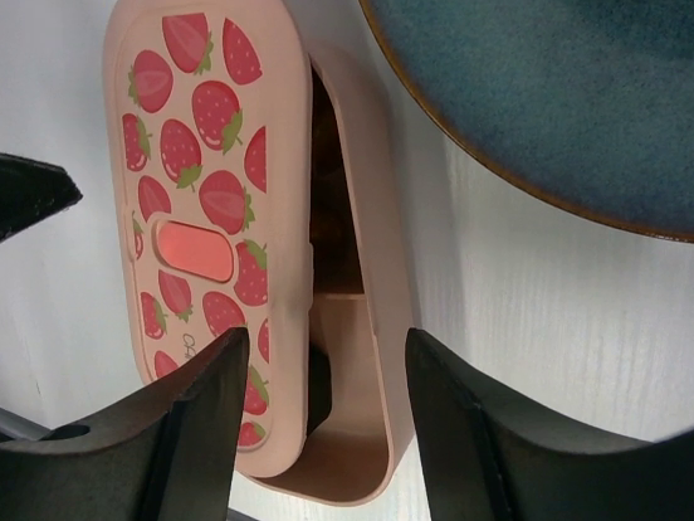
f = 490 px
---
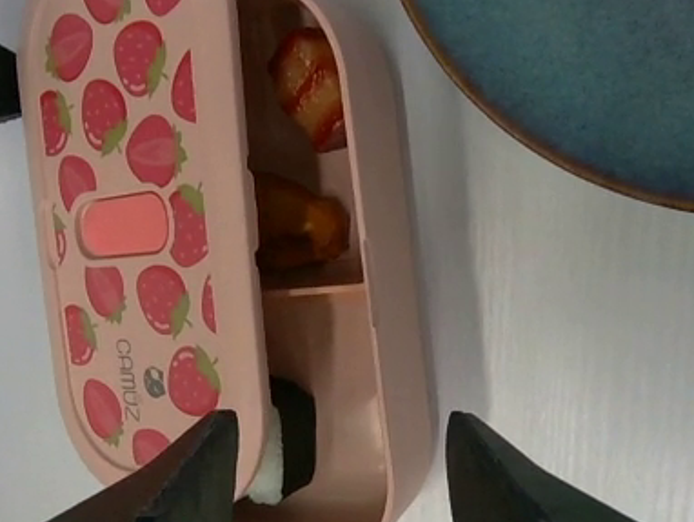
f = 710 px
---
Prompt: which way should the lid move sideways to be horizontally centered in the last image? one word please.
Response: right

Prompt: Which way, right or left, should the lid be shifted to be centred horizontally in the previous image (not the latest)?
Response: right

